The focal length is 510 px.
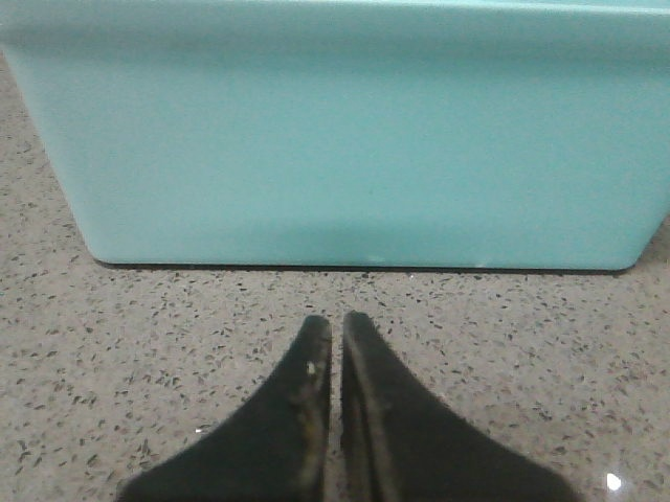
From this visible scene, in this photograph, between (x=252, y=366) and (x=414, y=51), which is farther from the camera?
(x=252, y=366)

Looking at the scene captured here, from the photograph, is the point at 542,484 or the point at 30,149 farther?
the point at 30,149

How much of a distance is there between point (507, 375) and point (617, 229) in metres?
0.071

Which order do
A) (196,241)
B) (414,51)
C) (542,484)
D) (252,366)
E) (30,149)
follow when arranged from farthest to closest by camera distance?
(30,149)
(196,241)
(252,366)
(414,51)
(542,484)

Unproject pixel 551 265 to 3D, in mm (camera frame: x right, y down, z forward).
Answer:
(84, 14, 203)

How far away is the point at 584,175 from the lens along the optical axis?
0.574ft

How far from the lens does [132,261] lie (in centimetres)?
19.9

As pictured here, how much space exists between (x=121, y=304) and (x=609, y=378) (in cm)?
16.9

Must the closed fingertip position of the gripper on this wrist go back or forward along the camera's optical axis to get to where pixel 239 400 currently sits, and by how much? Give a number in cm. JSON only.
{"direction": "forward", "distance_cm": 4.1}

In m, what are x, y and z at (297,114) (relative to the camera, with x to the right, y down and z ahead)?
(-0.012, -0.036, 0.159)

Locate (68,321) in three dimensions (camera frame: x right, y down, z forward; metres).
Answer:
(-0.092, 0.032, 0.180)

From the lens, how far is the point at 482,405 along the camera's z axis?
0.523ft

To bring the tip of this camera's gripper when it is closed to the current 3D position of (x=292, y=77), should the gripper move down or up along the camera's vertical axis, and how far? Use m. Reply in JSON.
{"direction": "up", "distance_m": 0.078}

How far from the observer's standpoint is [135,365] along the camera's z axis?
6.55 inches

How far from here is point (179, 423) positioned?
0.494 feet

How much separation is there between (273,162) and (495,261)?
0.311 feet

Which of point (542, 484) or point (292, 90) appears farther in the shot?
point (292, 90)

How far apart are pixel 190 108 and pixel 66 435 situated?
3.95 inches

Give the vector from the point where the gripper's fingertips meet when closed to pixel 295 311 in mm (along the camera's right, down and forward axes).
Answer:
(-14, -4, 71)

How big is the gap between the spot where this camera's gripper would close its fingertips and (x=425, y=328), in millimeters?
74

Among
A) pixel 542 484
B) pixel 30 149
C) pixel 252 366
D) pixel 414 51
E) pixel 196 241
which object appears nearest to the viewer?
pixel 542 484

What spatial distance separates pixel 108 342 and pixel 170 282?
0.106 ft

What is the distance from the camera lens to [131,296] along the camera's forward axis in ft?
0.627

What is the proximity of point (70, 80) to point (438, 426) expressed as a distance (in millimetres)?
141

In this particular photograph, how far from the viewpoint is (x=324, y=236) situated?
0.628ft

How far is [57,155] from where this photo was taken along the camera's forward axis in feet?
0.554

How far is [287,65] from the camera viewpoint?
14.9cm
